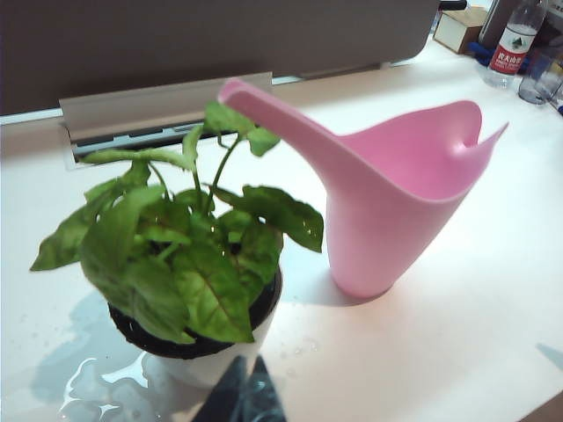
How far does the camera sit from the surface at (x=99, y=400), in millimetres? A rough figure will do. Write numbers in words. Three hundred eighty-one millimetres
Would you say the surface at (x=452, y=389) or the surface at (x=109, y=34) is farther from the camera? The surface at (x=109, y=34)
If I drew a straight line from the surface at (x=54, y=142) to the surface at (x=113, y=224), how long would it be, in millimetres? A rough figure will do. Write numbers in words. Five hundred fifty-six millimetres
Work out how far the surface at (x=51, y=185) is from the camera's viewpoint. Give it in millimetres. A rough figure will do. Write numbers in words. Five hundred eighty-four millimetres
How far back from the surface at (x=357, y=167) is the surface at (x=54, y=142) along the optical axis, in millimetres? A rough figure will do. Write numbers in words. Three hundred sixty-one millimetres
